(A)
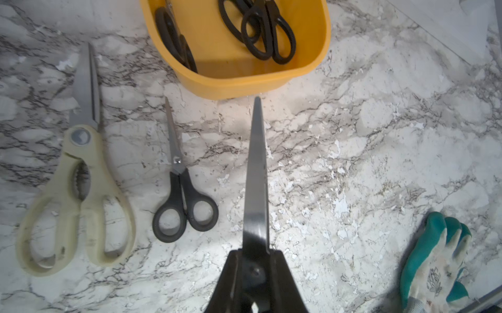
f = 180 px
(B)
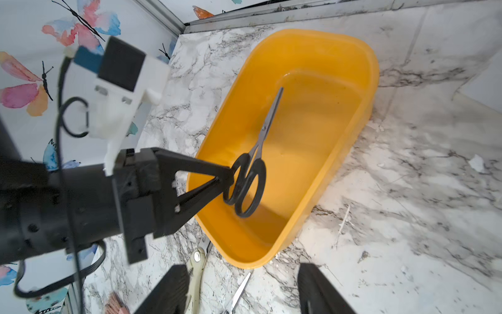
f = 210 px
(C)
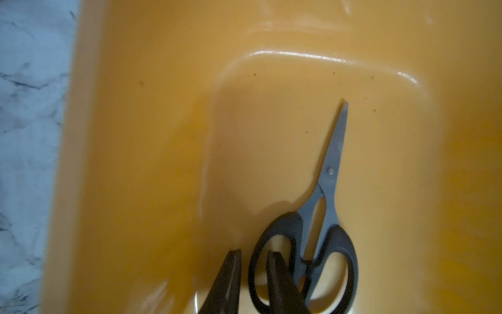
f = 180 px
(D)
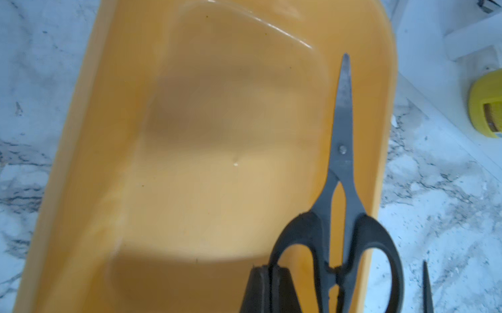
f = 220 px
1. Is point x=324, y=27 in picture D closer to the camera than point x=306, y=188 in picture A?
Yes
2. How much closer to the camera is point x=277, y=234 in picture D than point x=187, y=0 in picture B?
28.9 cm
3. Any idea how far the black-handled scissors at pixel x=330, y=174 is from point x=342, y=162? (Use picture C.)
0.9 cm
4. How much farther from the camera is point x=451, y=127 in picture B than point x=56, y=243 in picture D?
9.9 cm
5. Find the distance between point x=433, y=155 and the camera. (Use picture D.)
25.7 cm
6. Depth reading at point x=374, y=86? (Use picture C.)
10.6 cm
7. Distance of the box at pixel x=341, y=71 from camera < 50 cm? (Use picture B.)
Yes
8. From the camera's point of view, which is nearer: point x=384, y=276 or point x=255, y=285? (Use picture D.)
Point x=255, y=285
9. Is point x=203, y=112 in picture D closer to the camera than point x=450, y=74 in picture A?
Yes
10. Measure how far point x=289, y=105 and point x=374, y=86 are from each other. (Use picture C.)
5.4 cm
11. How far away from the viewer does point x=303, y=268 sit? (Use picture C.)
9.6 cm
